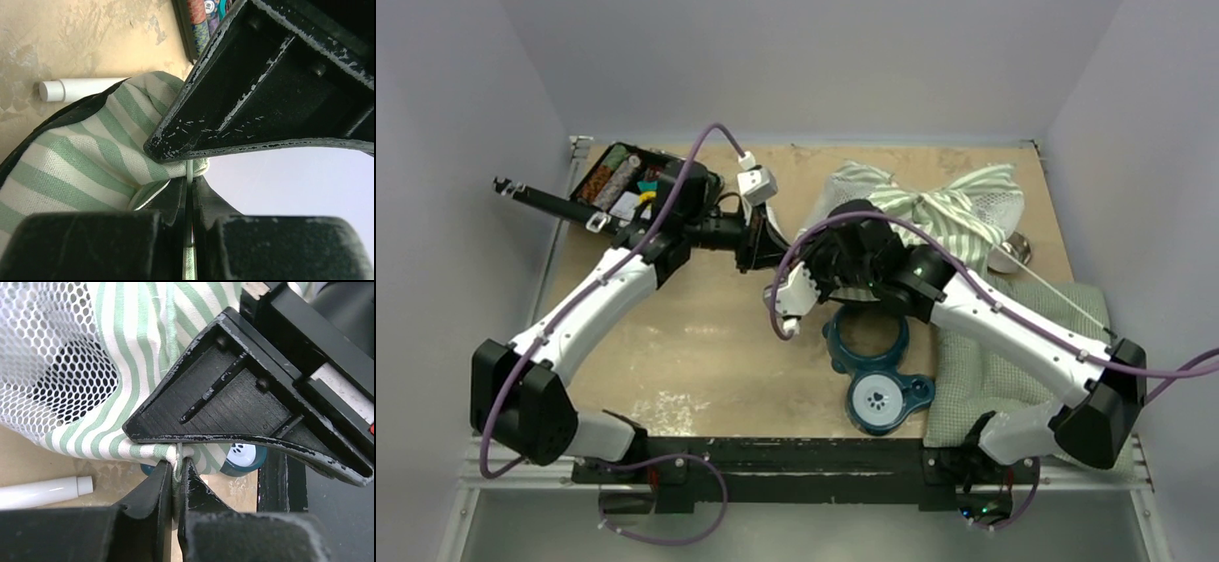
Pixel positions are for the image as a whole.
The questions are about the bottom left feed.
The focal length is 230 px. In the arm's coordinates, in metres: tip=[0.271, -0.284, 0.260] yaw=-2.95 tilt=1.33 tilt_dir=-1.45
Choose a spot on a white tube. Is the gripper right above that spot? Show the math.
White tube: at (47, 490)
Where the gripper would land: (178, 461)
Gap right in the picture ≈ -0.127 m
Gap up in the picture ≈ 0.012 m, ignoring height (the point only appears below the landing spot because of the viewpoint)
Picture right, in the arm's axes = (cos(yaw), sin(yaw)) = (cos(-2.95), sin(-2.95)) = (-0.982, -0.190)
Picture up, in the arm's axes = (-sin(yaw), cos(yaw)) = (0.190, -0.982)
Move = gap right × picture right + gap up × picture up = -0.127 × (-0.982, -0.190) + 0.012 × (0.190, -0.982) = (0.127, 0.012) m
New position = tip + move = (0.271, -0.284) + (0.127, 0.012) = (0.398, -0.272) m
Length of the move = √(0.127² + 0.012²) = 0.128 m
Lined up (within 0.02 m)? 0.128 ≥ 0.02, so no
